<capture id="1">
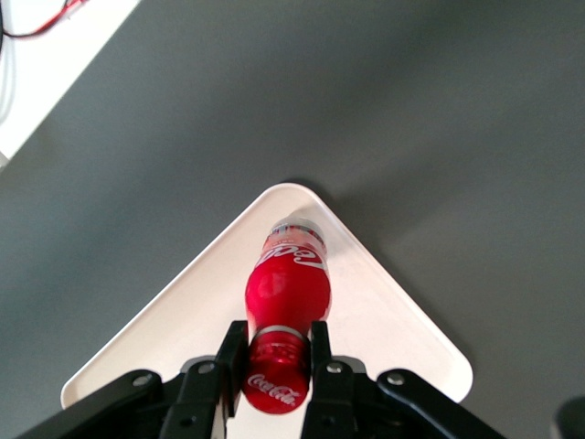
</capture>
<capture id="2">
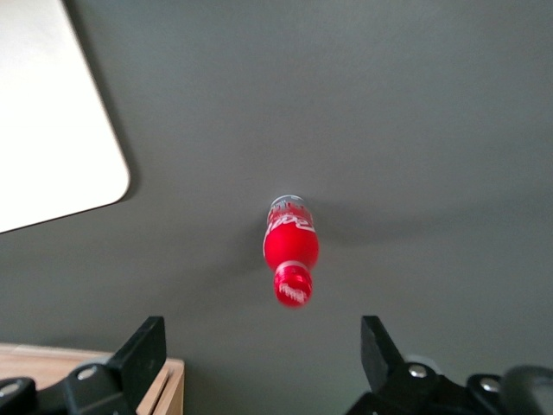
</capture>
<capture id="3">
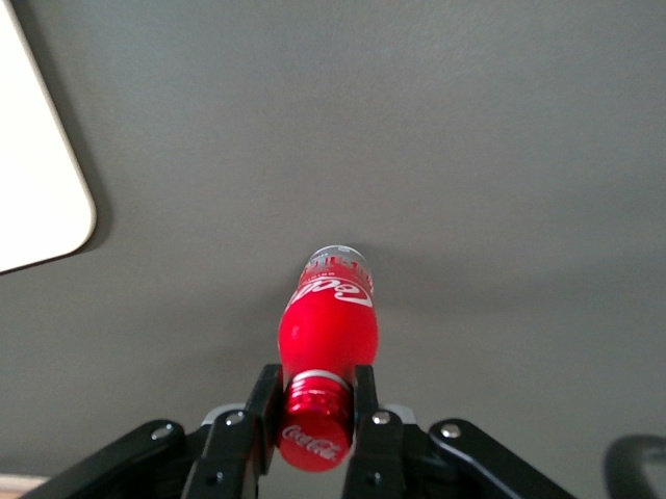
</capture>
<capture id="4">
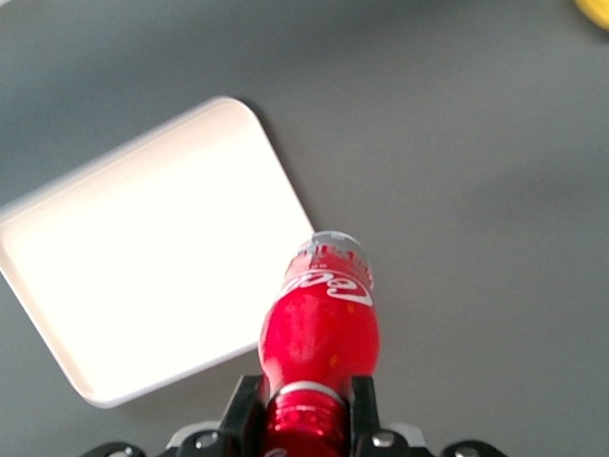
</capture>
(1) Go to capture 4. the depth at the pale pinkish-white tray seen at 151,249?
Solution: That's 57.3 cm.
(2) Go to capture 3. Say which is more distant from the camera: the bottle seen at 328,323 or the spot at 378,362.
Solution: The spot at 378,362 is the more distant one.
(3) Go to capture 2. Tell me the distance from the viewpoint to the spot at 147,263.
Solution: It's roughly 41.8 cm from the lens.
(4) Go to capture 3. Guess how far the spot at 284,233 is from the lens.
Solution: I'd say 31.6 cm.
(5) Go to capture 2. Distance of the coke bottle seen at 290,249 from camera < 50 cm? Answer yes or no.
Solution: Yes
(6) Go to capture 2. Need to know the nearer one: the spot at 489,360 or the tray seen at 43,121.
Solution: The tray seen at 43,121, by the look of it.
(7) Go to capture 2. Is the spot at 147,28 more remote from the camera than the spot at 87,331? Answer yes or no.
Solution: No
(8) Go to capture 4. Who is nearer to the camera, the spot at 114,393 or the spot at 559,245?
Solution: It looks like the spot at 559,245 is nearer.
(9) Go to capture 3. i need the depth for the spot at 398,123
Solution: 29.8 cm or so.
